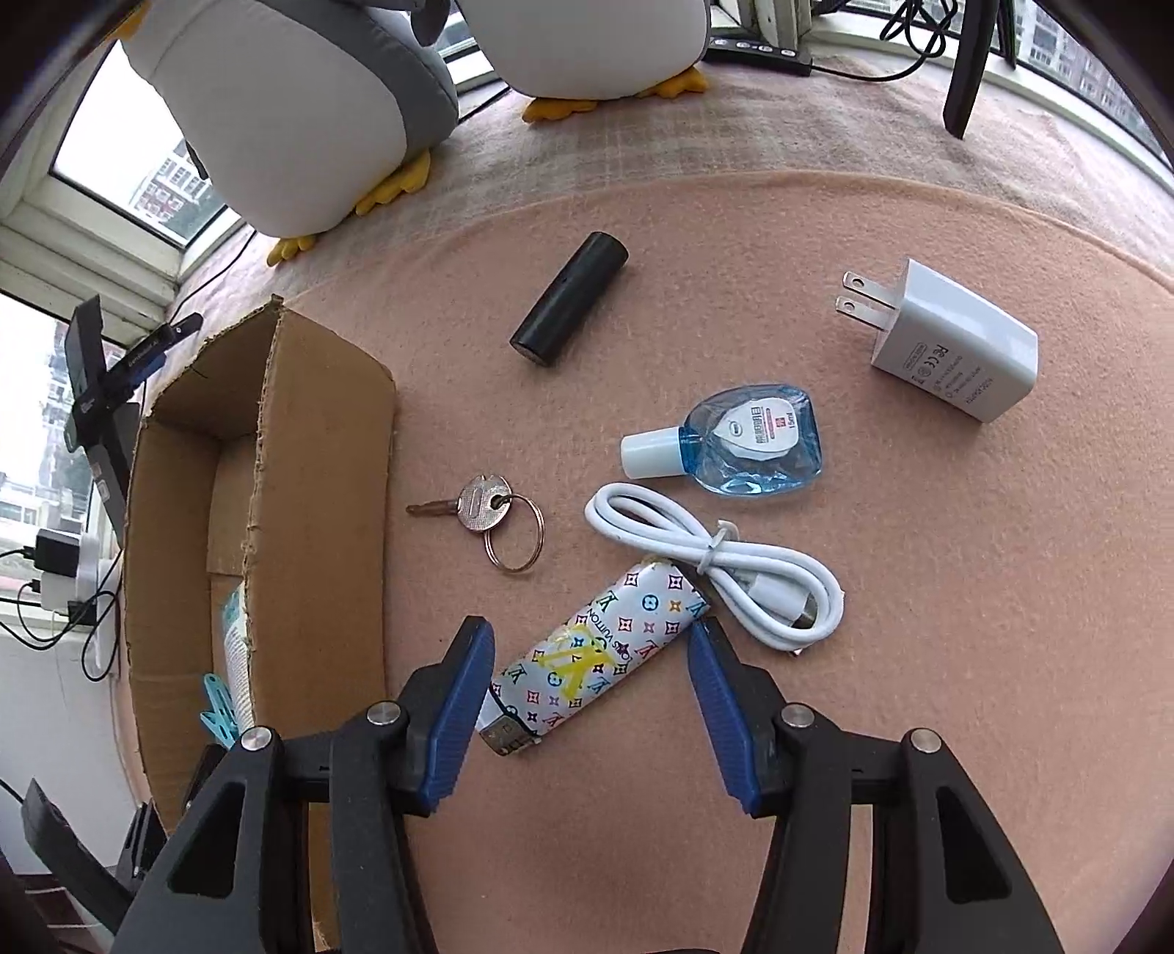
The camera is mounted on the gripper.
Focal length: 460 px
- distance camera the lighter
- approx. 5 in
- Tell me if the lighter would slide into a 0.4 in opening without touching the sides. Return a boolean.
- false
